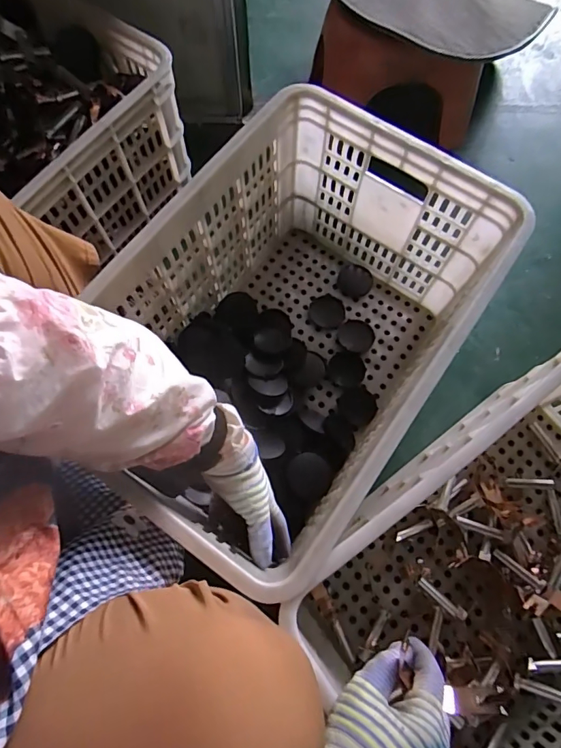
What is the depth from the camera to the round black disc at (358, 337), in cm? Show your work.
Edges: (336, 337), (375, 337)
Actual size across the line of sight ≈ 6.8 cm
Size in pixels = 375 − 336 = 39 px
Focal length ≈ 440 px
Distance = focal length × actual size / size in pixels = 440 × 6.8 / 39 = 76.7 cm
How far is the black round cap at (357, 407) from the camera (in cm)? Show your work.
Edges: (342, 392), (372, 419)
Actual size across the line of sight ≈ 6.6 cm
Size in pixels = √((372 − 342)² + (419 − 392)²) = 40 px
Distance = focal length × actual size / size in pixels = 440 × 6.6 / 40 = 72.6 cm
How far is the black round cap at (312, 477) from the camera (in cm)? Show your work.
Edges: (309, 452), (309, 502)
Actual size across the line of sight ≈ 7.2 cm
Size in pixels = 502 − 452 = 50 px
Distance = focal length × actual size / size in pixels = 440 × 7.2 / 50 = 63.4 cm
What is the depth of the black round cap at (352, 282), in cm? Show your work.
Edges: (338, 273), (370, 290)
Actual size across the line of sight ≈ 6.4 cm
Size in pixels = √((370 − 338)² + (290 − 273)²) = 36 px
Distance = focal length × actual size / size in pixels = 440 × 6.4 / 36 = 78.2 cm
